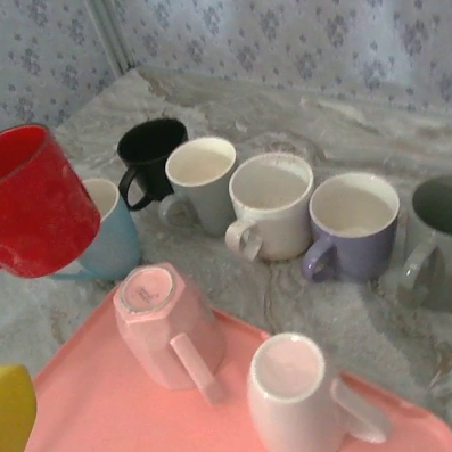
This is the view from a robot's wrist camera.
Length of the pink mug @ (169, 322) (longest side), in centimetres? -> 13.2 centimetres
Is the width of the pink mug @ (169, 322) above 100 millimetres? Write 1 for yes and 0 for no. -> 0
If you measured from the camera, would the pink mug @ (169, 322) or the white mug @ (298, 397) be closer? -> The white mug
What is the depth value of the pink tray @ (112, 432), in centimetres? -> 40.6 centimetres
